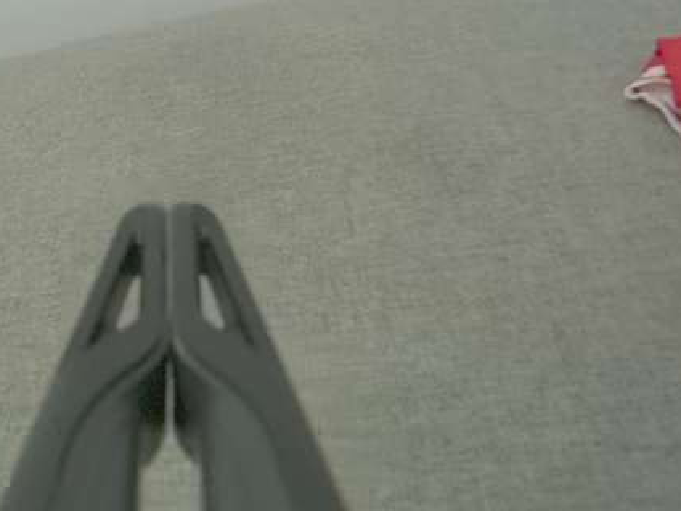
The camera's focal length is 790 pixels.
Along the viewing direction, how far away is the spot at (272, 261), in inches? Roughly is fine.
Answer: Roughly 11 inches from the viewpoint.
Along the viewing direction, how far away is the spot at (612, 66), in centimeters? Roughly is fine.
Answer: Depth: 35 centimeters.
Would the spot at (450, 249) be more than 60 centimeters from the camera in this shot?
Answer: no
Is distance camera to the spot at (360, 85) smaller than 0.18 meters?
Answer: no
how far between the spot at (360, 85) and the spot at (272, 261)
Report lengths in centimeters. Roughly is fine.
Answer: About 11 centimeters apart.
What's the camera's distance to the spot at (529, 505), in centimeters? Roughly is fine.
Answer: 22 centimeters.
